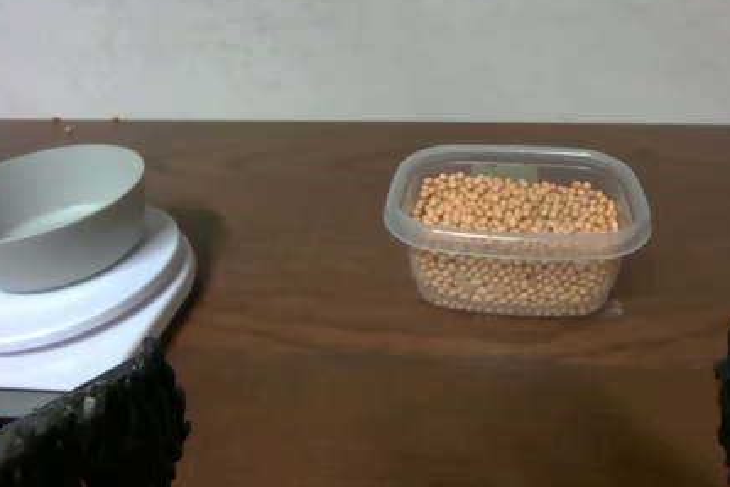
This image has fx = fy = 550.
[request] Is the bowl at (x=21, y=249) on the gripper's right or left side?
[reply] Hmm, left.
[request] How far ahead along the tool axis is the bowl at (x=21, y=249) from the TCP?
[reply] About 18.1 centimetres.
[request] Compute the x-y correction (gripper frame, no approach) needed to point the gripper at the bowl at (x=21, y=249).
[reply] Move 22.6 centimetres to the left and 7.7 centimetres down.
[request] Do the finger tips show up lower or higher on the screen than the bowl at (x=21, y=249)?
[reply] In the picture, the finger tips appear lower than the bowl at (x=21, y=249).
